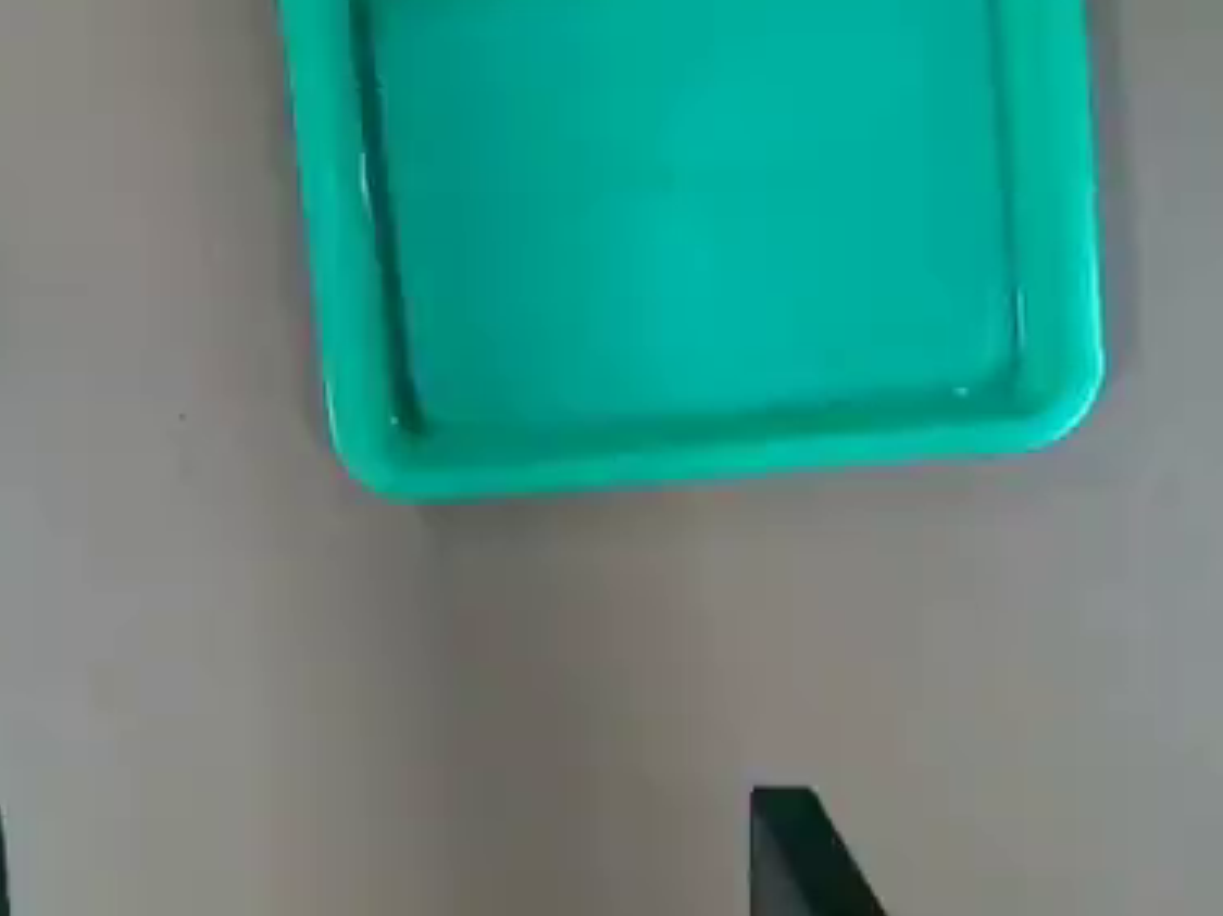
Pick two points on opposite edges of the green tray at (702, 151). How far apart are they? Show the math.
Actual size ≈ 34.1 cm
Opposite edges: (302, 196), (1094, 123)
Size in the image = √((1094 - 302)² + (196 - 123)²) = 795 px
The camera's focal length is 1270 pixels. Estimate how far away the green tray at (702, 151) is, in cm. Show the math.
Depth = focal length · actual size / size in the image = 1270 · 34.1 / 795 = 54.5 cm
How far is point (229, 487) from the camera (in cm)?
61.4
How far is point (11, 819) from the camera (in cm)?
65.0
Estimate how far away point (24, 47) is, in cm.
60.6
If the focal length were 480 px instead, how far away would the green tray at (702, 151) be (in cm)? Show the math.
Depth = focal length · actual size / size in the image = 480 · 34.1 / 795 = 20.6 cm
